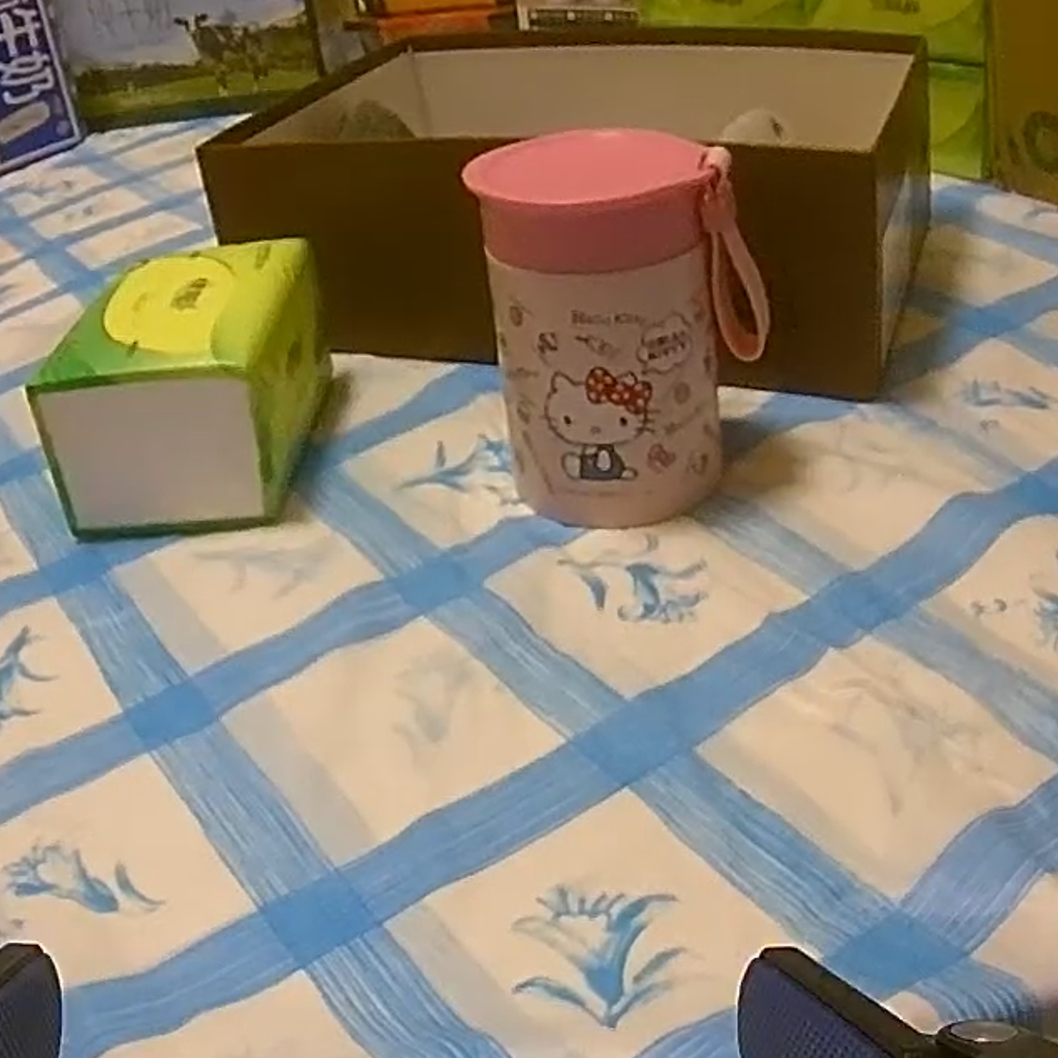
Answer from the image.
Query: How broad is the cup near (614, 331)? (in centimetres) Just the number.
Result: 10.5
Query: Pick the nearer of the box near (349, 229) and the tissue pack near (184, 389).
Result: tissue pack
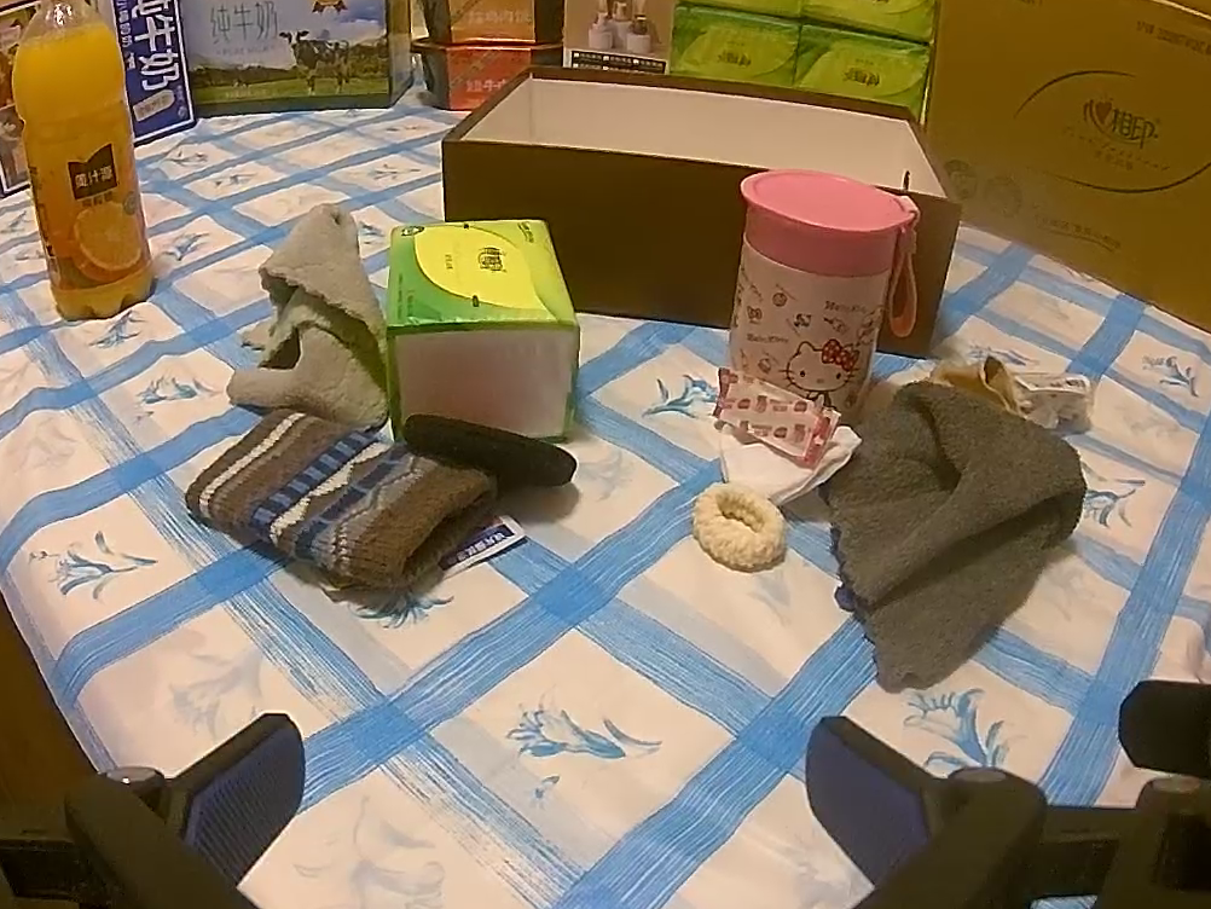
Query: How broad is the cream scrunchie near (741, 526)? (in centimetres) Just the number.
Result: 5.1
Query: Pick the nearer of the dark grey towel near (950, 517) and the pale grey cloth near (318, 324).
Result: dark grey towel
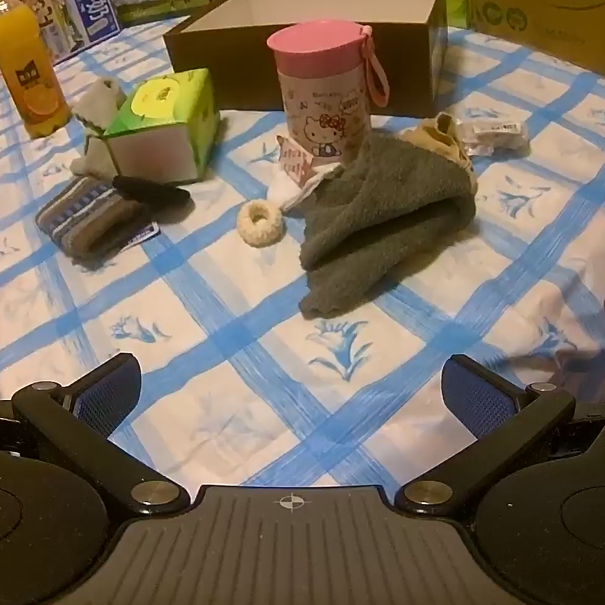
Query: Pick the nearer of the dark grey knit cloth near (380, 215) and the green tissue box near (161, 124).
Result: dark grey knit cloth
